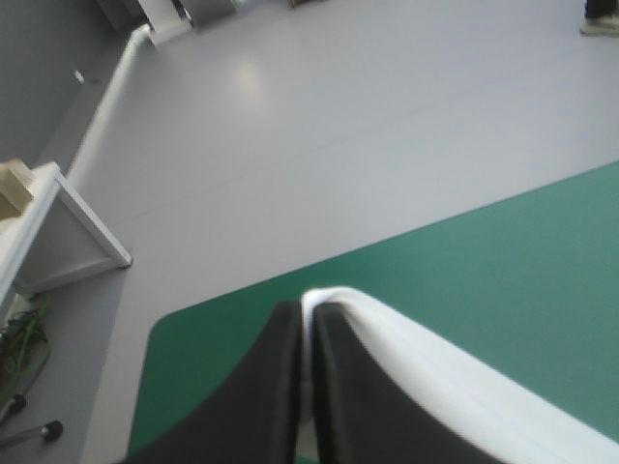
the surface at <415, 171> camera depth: 1.8 m
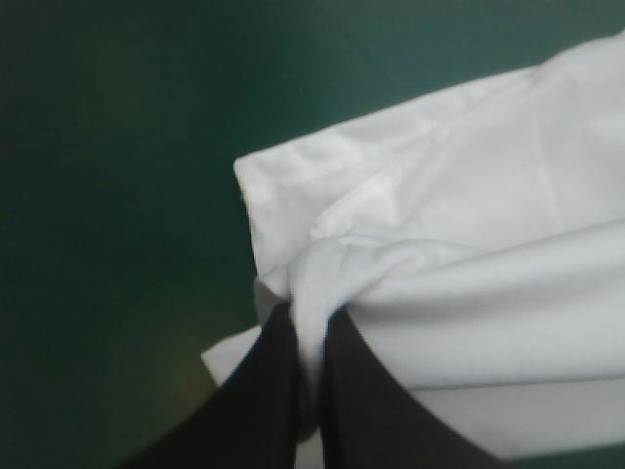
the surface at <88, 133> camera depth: 0.3 m
